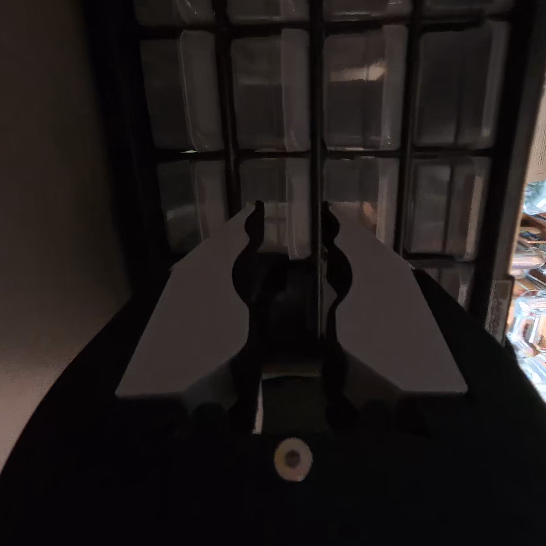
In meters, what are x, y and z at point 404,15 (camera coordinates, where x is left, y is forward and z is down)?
(-0.061, 0.132, -0.120)

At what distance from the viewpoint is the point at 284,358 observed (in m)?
0.208

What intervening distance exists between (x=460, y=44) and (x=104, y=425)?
192 millimetres

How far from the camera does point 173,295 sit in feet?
0.294

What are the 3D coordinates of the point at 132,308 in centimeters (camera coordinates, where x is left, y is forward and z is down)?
(3.5, 8.7, 0.8)

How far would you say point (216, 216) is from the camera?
0.179 metres

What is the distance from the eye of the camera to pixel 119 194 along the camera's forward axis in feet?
0.582

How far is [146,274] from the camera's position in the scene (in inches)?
7.67

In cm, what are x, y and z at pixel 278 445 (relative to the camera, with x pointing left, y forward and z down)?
(-0.1, 5.6, 2.7)

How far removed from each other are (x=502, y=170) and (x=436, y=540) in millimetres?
165

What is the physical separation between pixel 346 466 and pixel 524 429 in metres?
0.034

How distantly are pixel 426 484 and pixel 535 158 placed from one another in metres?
0.628

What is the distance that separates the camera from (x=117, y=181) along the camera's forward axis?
0.174 m

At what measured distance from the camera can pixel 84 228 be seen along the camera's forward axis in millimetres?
157

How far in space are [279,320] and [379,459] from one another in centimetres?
15.6

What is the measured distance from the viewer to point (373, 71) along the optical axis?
0.469 ft

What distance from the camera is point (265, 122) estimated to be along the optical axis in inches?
6.32
